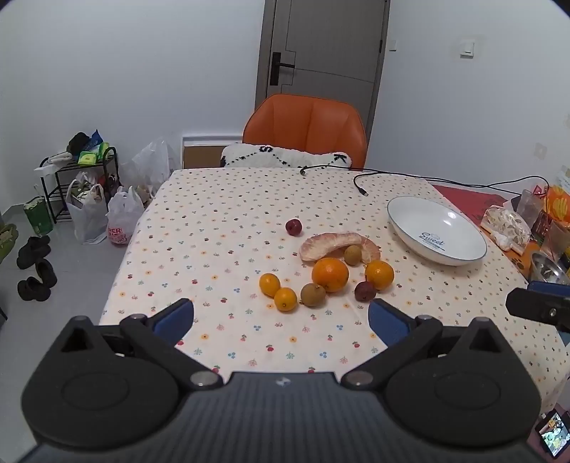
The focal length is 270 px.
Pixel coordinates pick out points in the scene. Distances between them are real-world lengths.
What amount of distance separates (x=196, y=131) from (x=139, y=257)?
5.054 feet

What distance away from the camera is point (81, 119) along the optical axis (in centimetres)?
132.5

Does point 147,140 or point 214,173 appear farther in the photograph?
point 147,140

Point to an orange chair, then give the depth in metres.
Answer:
[306, 130], 0.983 metres

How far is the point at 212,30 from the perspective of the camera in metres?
1.238

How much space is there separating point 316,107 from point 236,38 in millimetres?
915

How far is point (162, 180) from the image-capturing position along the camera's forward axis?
147.4 cm

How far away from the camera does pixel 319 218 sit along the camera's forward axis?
0.452 meters

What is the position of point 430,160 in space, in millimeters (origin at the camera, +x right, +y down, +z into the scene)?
(799, -418, 1230)

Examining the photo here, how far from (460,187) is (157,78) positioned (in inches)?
68.80

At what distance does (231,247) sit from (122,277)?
15.4 centimetres

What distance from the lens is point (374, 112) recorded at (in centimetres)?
172.3

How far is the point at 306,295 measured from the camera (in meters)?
0.282

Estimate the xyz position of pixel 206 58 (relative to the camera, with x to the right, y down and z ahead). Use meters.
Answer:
(-0.480, -1.131, 1.345)

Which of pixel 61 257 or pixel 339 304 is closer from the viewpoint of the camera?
pixel 339 304

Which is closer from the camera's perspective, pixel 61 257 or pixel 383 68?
pixel 61 257

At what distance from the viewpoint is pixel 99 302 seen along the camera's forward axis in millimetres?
1086

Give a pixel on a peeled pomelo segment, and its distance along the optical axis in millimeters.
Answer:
[338,244], 353 millimeters

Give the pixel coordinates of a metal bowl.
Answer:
[545,271]

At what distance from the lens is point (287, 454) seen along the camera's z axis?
0.036 meters
